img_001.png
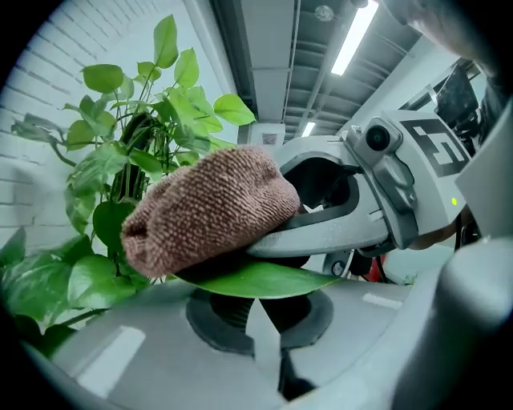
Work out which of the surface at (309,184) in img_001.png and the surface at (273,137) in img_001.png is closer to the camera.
The surface at (309,184) in img_001.png.
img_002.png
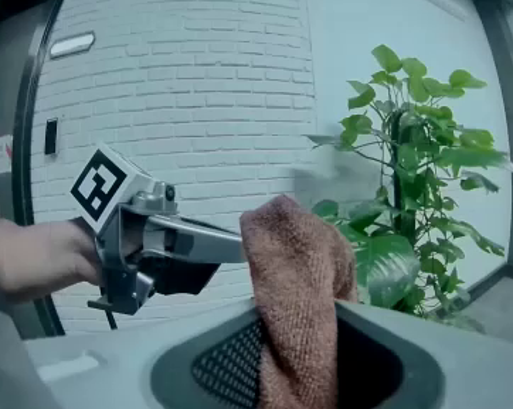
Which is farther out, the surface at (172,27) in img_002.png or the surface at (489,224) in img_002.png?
The surface at (489,224) in img_002.png.
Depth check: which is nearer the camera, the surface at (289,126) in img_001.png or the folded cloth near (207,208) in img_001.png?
The folded cloth near (207,208) in img_001.png.
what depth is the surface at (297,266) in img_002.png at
0.08 m.
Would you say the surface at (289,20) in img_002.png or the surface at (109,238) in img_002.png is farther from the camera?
The surface at (289,20) in img_002.png.
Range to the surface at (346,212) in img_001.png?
0.08 m.
